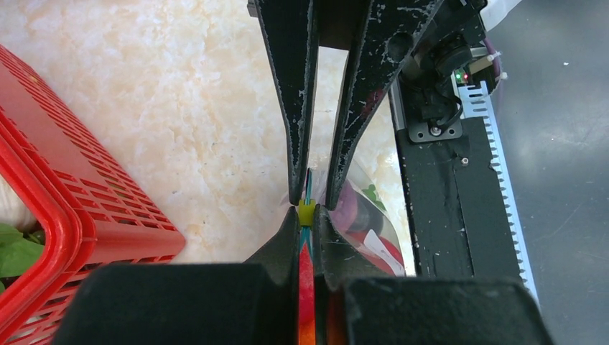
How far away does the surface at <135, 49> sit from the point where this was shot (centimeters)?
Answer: 47.4cm
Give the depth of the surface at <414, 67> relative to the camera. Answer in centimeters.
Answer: 38.4cm
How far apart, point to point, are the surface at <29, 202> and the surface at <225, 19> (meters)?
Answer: 0.399m
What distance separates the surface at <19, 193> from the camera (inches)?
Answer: 6.6in
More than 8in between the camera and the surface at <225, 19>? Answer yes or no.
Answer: Yes
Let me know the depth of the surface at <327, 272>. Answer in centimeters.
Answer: 7.3cm
